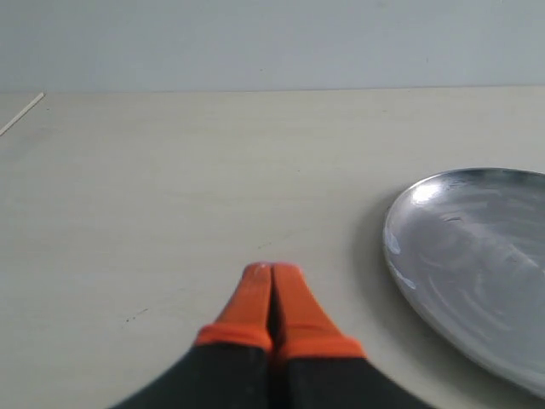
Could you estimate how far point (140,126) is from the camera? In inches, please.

22.8 inches

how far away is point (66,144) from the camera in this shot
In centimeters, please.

54.4 centimeters

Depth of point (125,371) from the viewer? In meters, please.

0.288 meters

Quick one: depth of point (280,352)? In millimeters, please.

90 millimeters

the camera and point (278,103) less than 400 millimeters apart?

no

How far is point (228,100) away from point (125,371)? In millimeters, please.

440 millimeters

